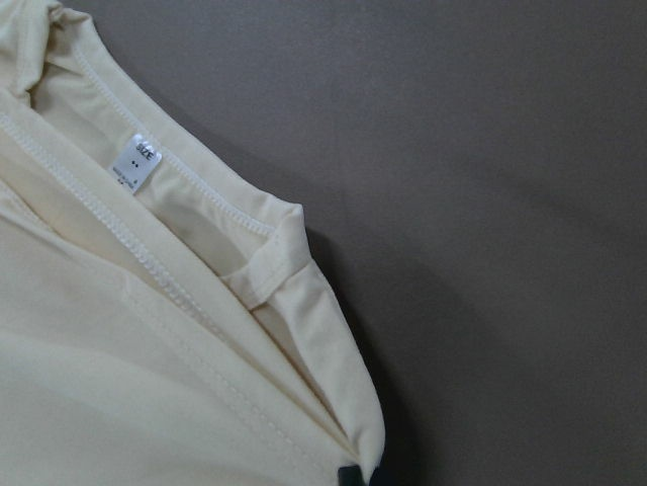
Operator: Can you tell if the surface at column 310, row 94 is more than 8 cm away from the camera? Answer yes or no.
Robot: Yes
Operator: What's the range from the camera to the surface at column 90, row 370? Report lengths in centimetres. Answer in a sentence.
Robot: The distance between the lens and the surface at column 90, row 370 is 20.2 cm.
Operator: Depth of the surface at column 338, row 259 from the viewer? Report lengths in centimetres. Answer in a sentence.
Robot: The camera is separated from the surface at column 338, row 259 by 19.0 cm.
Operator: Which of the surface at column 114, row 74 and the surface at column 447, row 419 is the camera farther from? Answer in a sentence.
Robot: From the camera's viewpoint, the farther of the surface at column 114, row 74 and the surface at column 447, row 419 is the surface at column 114, row 74.
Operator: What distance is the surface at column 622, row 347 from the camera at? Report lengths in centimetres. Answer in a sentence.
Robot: The surface at column 622, row 347 has a depth from the camera of 16.0 cm.
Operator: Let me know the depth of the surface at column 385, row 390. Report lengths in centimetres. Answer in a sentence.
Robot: The surface at column 385, row 390 sits 18.2 cm from the camera.
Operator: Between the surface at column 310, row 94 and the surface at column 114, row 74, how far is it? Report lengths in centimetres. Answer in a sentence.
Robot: Going straight from the surface at column 114, row 74 to the surface at column 310, row 94 covers 10.1 cm.
